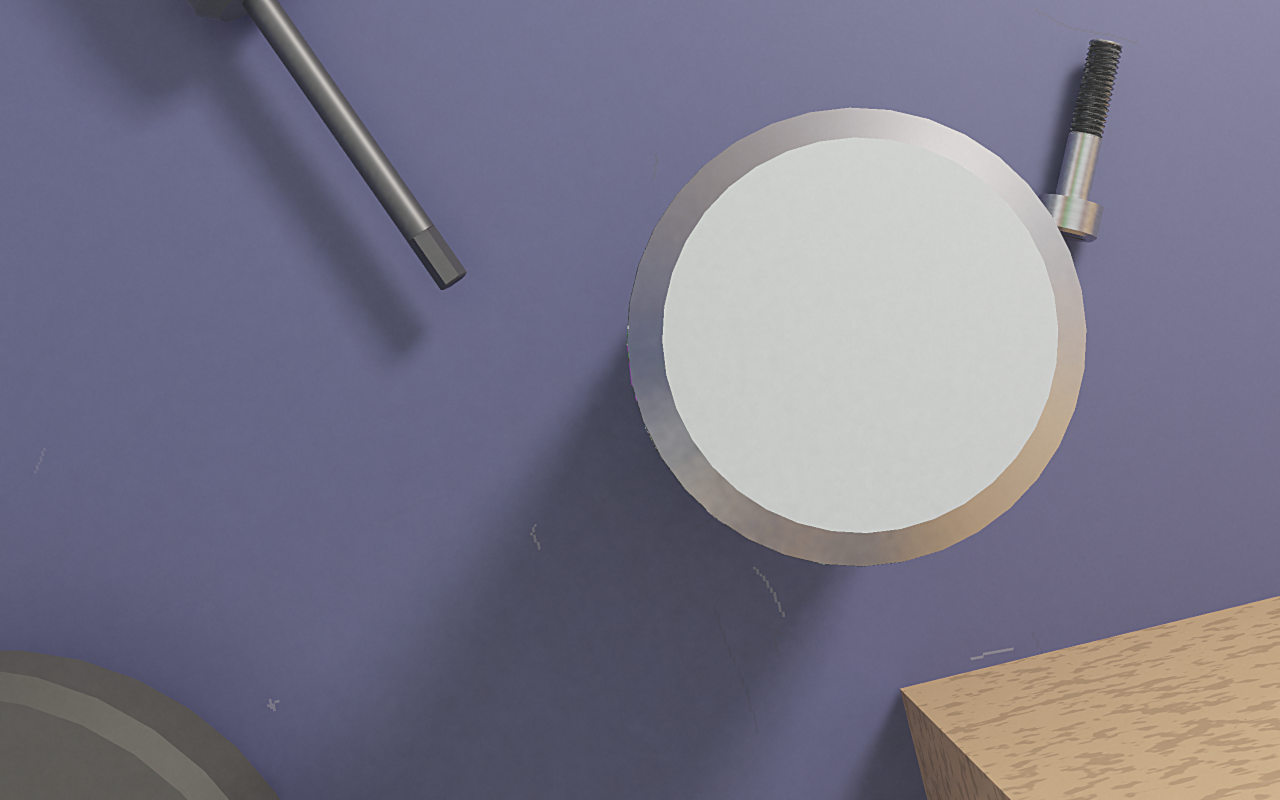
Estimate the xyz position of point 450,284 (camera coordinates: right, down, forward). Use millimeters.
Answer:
(-32, -20, 366)

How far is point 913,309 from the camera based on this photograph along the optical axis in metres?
0.244

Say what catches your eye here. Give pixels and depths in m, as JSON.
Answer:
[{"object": "bolt", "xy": [1085, 147], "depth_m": 0.370}]

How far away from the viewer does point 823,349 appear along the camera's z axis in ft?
0.800

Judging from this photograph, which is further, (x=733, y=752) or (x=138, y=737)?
(x=733, y=752)

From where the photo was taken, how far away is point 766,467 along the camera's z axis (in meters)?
0.244

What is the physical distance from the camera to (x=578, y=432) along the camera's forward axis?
0.378 m

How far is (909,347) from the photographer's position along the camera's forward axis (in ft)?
0.800

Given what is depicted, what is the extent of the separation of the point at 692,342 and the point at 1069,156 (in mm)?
148

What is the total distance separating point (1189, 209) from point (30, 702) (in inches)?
8.41

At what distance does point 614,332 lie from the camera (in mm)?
378

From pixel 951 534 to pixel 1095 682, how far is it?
98mm

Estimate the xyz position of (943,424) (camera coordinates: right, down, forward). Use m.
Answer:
(0.034, 0.003, 0.244)

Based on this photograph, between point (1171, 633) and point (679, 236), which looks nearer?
point (679, 236)

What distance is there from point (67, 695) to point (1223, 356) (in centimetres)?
20.5

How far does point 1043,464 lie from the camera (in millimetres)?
247

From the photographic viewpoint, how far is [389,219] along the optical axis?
0.379 m
